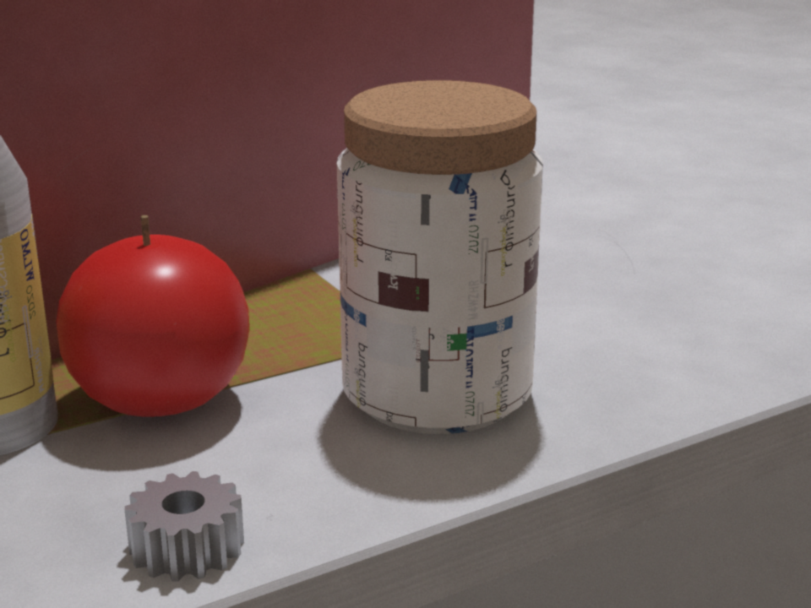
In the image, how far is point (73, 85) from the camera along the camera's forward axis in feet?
1.50

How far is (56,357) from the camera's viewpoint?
1.599 feet

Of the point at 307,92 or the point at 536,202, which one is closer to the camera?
the point at 536,202

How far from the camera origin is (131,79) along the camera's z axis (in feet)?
1.56

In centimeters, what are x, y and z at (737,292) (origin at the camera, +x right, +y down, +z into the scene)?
(14.5, -0.5, 54.7)

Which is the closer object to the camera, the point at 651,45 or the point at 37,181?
the point at 37,181

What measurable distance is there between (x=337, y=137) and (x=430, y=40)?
6.8cm

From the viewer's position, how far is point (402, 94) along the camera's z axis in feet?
1.40

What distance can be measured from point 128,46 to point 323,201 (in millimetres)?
126

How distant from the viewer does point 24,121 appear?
448 millimetres

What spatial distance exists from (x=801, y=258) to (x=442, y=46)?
7.65 inches

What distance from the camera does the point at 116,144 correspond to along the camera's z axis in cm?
47.8

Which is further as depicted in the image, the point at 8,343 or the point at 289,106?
the point at 289,106

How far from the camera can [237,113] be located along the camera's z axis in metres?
0.52

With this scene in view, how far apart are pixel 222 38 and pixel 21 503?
0.666ft

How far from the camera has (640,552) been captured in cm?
174.1

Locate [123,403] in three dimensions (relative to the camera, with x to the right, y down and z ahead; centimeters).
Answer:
(-9.5, 3.4, 42.4)

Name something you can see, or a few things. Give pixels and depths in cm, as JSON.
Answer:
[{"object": "gear", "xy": [184, 525], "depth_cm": 35.8}]
